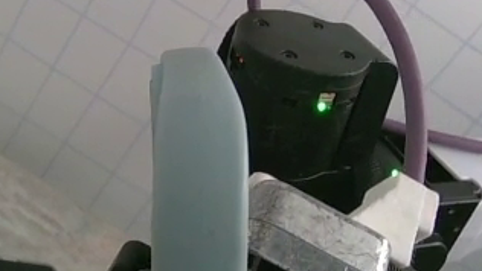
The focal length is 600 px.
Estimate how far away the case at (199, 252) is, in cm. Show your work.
Actual size ≈ 1.2 cm
Edges: (152, 252), (247, 252)
Apparent size = 247 - 152 = 95 px
Depth = focal length × actual size / apparent size = 600 × 1.2 / 95 = 7.6 cm
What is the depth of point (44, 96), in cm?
82.1
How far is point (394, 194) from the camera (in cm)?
25.4
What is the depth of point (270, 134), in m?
0.242
